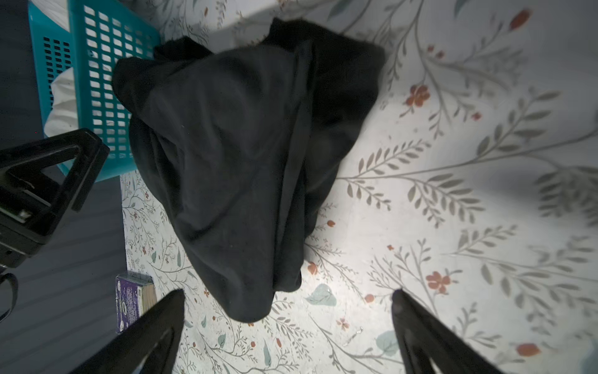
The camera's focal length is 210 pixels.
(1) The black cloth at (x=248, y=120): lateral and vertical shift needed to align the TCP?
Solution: 3cm left and 6cm up
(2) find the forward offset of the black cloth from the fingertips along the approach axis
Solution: approx. 9cm
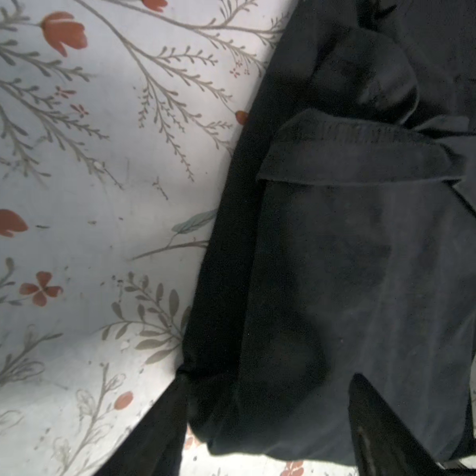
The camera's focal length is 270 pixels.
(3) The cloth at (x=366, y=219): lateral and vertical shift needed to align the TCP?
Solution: 5cm right and 4cm up
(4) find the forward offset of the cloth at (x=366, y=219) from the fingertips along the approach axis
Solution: approx. 5cm
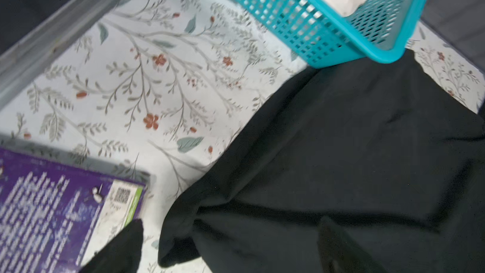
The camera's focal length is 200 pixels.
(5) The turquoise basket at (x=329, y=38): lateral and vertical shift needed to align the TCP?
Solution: 12cm right and 6cm up
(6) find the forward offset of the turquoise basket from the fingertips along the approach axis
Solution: approx. 19cm
